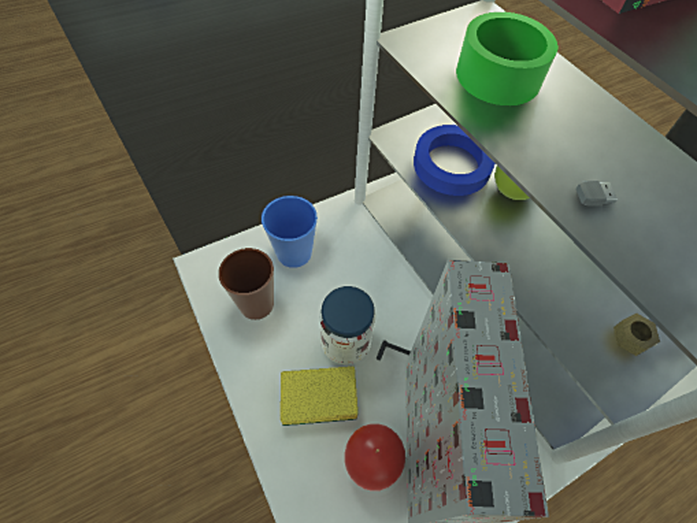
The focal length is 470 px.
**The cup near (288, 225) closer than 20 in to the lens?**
nope

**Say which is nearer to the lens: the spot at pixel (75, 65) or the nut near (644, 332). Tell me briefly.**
Should be the nut near (644, 332).

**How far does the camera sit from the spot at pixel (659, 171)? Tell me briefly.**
Approximately 17.7 in.

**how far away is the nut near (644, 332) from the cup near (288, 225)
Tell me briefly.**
20.0 in

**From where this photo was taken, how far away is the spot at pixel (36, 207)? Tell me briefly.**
Estimated at 68.8 in.

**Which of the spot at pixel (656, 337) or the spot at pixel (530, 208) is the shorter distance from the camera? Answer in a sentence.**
The spot at pixel (656, 337) is closest.

